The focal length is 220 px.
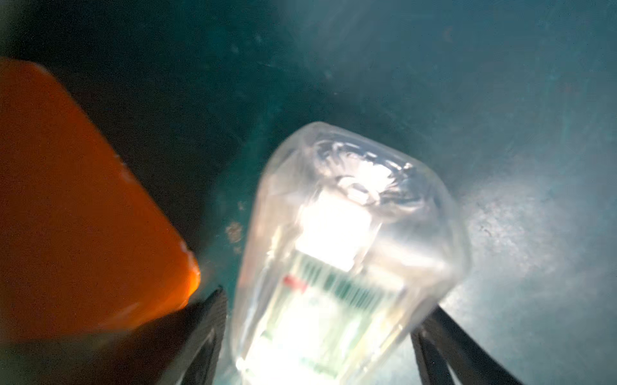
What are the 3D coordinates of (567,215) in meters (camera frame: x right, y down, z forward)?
(0.104, 0.014, 0.087)

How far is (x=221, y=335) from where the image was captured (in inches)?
3.80

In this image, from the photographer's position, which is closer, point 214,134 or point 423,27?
point 423,27

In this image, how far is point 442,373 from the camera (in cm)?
6.7

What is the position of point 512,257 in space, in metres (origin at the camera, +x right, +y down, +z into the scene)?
(0.091, 0.033, 0.097)

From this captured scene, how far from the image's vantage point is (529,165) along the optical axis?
0.087 meters

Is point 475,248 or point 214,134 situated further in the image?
point 214,134

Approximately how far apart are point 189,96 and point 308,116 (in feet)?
0.251

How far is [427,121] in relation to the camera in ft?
0.310

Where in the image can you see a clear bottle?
(337, 267)

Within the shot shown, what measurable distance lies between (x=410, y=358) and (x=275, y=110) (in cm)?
15.5

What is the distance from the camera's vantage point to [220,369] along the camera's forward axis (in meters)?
0.175

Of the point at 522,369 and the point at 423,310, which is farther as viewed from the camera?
the point at 522,369

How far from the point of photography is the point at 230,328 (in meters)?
0.160

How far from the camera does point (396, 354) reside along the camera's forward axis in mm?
130

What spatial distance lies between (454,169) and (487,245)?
0.121 ft

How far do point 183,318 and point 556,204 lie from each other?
0.149 meters

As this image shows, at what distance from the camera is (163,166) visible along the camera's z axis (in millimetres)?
152
